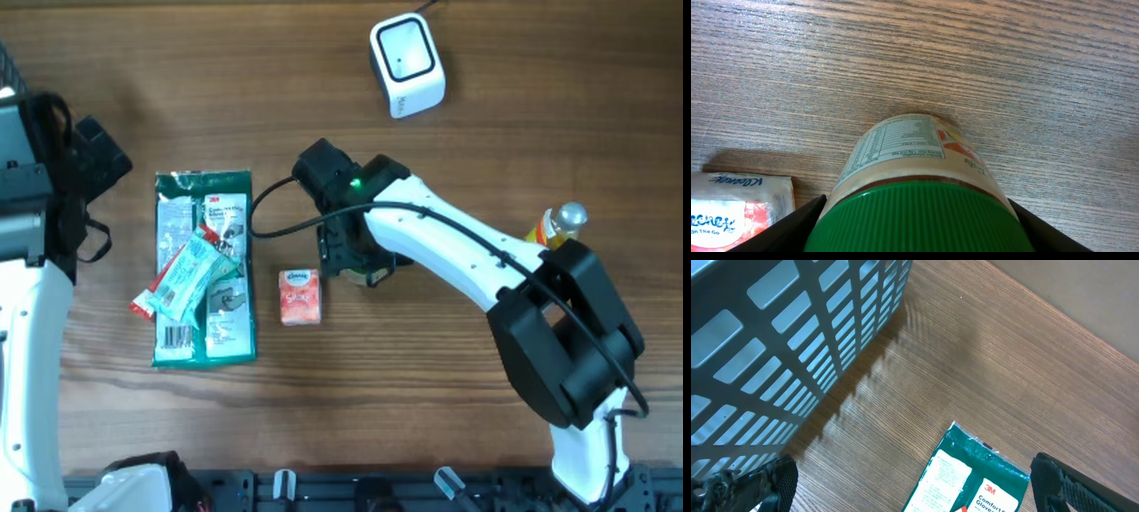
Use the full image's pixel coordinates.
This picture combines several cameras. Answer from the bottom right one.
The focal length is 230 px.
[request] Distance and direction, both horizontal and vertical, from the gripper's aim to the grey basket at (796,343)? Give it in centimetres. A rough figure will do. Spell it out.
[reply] Left: eight centimetres; up: three centimetres.
